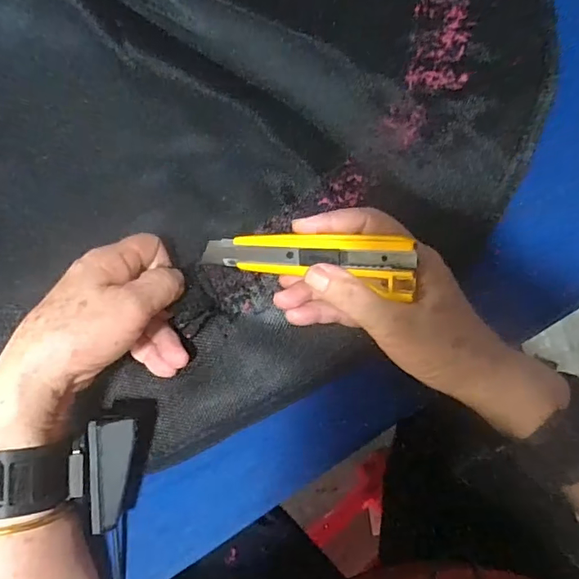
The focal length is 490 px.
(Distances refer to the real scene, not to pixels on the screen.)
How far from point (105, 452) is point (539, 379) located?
26.4cm

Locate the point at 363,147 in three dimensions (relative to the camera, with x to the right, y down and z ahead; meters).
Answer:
(0.060, -0.115, 0.394)

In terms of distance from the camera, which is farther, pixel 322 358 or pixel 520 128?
pixel 520 128

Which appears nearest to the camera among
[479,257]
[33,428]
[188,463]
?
[33,428]

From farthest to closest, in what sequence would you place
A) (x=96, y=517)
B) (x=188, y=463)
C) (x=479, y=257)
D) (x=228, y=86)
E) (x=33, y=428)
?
(x=228, y=86) → (x=479, y=257) → (x=188, y=463) → (x=96, y=517) → (x=33, y=428)

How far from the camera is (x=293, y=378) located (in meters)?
0.344

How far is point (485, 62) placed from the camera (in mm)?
427

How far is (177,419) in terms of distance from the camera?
13.36 inches

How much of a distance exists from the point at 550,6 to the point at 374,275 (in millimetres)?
333

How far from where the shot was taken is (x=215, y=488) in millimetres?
333

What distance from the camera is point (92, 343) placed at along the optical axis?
277mm

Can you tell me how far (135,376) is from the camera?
1.145 ft

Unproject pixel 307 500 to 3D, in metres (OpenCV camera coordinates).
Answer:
(0.036, 0.432, 0.999)

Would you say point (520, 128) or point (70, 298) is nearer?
point (70, 298)

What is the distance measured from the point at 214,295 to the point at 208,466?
119 millimetres

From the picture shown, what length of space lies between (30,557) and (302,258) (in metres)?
0.230

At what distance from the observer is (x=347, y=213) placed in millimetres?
315

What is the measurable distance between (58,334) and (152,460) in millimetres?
116

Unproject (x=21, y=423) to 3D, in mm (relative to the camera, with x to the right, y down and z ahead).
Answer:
(-144, 72, 262)

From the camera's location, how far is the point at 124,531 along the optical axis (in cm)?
32.2

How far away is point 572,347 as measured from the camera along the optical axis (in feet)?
3.499

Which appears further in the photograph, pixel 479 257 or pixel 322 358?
pixel 479 257

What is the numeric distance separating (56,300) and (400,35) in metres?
0.361
